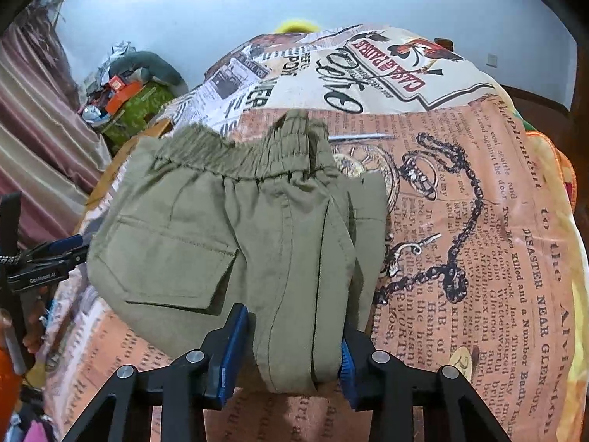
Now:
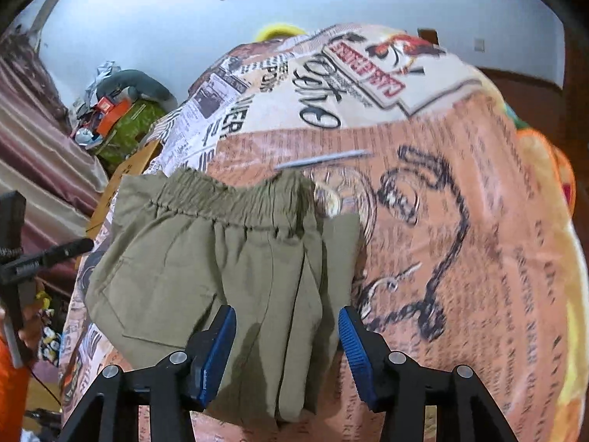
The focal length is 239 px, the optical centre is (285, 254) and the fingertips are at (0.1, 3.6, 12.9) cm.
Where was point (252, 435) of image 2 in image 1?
[281, 396]
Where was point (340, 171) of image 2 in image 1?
[364, 148]
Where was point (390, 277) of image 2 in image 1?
[414, 243]
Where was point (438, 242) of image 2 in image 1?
[456, 217]
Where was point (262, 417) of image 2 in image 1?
[295, 378]
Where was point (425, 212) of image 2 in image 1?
[444, 190]
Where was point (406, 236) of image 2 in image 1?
[426, 209]
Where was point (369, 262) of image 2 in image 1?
[394, 227]
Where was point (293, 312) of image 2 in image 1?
[320, 260]
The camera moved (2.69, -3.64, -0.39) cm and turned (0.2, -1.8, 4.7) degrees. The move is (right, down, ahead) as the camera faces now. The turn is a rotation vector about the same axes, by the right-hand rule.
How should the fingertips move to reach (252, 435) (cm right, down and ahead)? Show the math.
In image 1: (281, 396)
Lens distortion: too large to triangulate
Depth by eye ~ 11.2 cm
Right of the camera ~ -2.0 cm
Down from the camera ~ 10.9 cm
Offset = (right, down, depth) - fingertips = (-2.0, 10.9, 11.2) - (0.1, 3.6, 12.9) = (-2.1, 7.3, -1.7) cm
Would closing now pinch that exact spot? no
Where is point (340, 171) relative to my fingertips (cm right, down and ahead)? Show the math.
In image 1: (364, 148)
Lens distortion: too large to triangulate
Depth by eye ~ 24.1 cm
Right of the camera ~ 5.9 cm
Down from the camera ~ -8.9 cm
Offset = (right, down, depth) - fingertips = (5.9, -8.9, 24.1) - (0.1, 3.6, 12.9) = (5.8, -12.5, 11.2) cm
Would closing now pinch that exact spot? no
